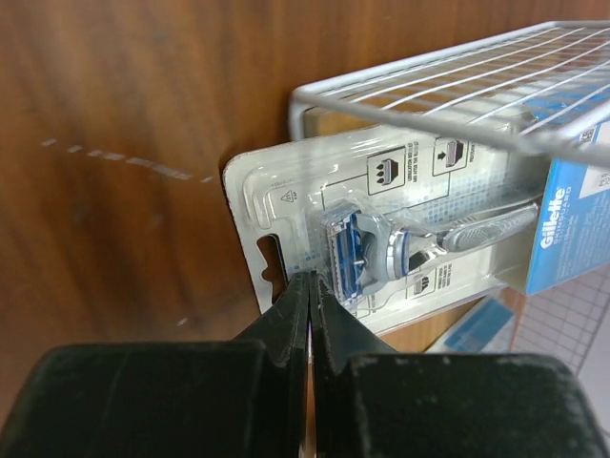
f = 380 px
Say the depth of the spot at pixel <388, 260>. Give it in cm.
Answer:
About 14 cm.
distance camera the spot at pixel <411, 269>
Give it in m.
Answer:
Looks like 0.15 m.
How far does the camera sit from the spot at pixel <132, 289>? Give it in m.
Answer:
It's about 0.12 m away.
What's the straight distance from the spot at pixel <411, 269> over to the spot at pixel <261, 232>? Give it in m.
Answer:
I get 0.06 m.
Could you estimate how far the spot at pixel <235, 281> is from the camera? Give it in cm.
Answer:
14 cm or so.
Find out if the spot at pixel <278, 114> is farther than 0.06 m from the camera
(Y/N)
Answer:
Y
